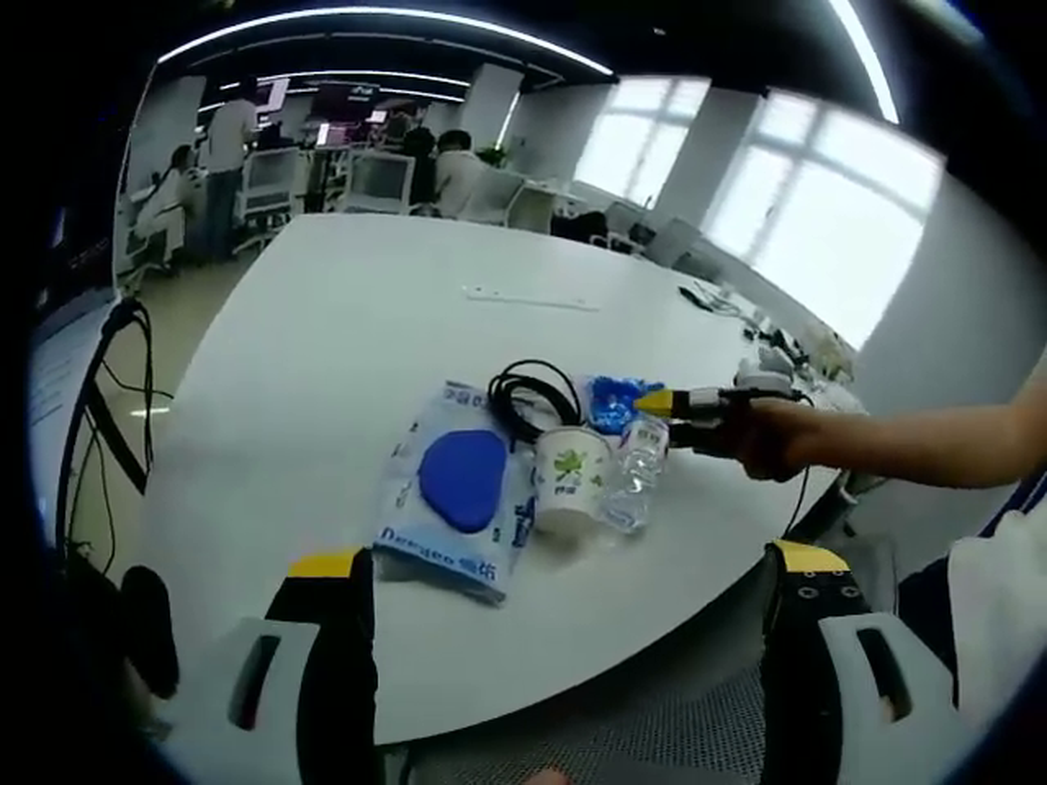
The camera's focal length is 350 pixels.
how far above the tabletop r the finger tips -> approx. 5.9 in
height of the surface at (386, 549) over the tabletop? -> approx. 1.1 in
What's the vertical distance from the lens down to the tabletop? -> approx. 10.3 in
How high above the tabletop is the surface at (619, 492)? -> approx. 1.2 in
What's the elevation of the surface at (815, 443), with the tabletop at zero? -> approx. 6.0 in
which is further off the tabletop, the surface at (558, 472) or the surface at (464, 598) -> the surface at (558, 472)
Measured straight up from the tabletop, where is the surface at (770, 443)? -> approx. 4.6 in
